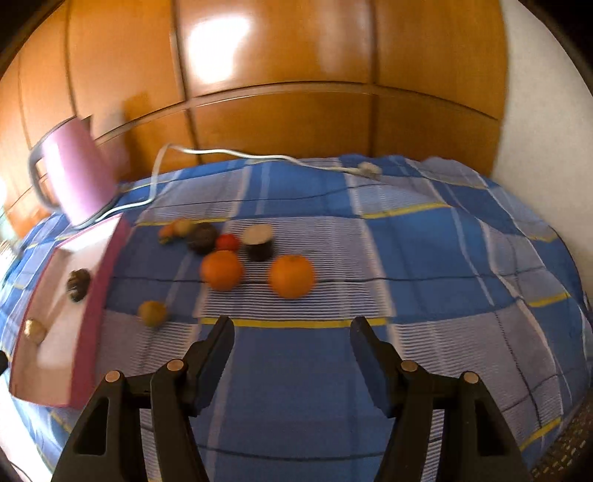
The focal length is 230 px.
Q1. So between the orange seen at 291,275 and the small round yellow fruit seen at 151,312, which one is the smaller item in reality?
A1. small round yellow fruit

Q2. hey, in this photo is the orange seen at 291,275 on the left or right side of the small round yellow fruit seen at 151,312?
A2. right

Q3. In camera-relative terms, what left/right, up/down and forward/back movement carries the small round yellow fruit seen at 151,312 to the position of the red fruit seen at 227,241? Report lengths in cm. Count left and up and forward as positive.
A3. (-5.4, 6.4, 6.6)

